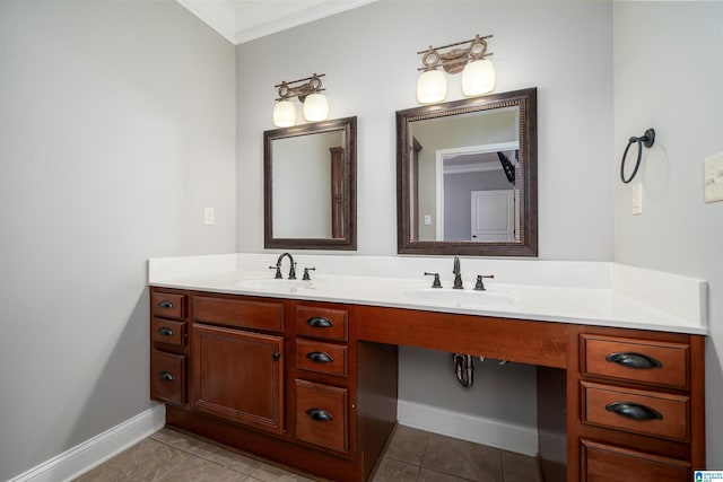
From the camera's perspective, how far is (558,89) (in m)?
1.45

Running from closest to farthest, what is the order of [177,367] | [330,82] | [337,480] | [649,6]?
1. [649,6]
2. [337,480]
3. [177,367]
4. [330,82]

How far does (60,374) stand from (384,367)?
4.89 ft

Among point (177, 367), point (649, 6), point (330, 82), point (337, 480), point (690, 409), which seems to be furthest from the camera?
point (330, 82)

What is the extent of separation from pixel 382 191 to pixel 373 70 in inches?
28.8

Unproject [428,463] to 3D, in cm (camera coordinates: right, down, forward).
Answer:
(33, 109, 147)

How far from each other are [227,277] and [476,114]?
5.74 feet

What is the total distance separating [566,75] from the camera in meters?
1.43

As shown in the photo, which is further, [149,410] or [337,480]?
[149,410]

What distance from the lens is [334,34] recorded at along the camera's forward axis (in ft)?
6.28

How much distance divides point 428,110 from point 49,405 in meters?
2.29

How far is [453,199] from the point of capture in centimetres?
163

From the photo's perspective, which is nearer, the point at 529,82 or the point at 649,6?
the point at 649,6

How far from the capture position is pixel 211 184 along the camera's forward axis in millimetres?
2062

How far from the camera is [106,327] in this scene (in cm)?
154

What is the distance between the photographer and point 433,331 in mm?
1160

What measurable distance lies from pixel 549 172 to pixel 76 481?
2638 millimetres

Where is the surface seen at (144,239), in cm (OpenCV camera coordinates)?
(-122, -1, 169)

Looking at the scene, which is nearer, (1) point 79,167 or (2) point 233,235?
(1) point 79,167

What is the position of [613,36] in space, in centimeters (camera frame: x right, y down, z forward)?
(114, -92, 136)

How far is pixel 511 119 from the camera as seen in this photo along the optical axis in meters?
1.52

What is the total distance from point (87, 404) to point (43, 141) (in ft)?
4.04

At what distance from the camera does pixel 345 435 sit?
4.17ft
